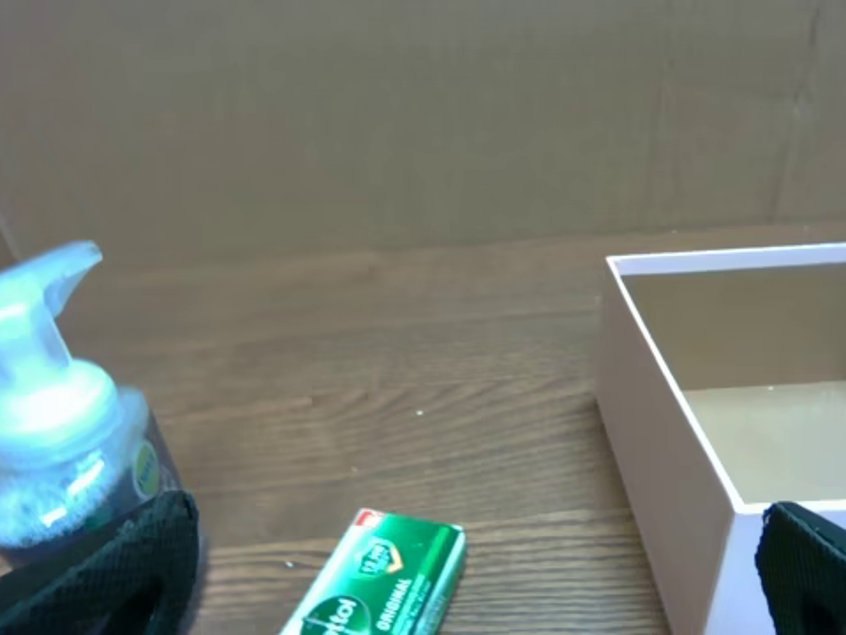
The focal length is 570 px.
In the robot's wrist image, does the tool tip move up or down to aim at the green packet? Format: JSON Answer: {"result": "down"}
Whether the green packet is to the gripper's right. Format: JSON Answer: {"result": false}
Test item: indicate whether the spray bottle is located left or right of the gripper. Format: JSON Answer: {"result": "left"}
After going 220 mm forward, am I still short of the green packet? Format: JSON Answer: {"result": false}
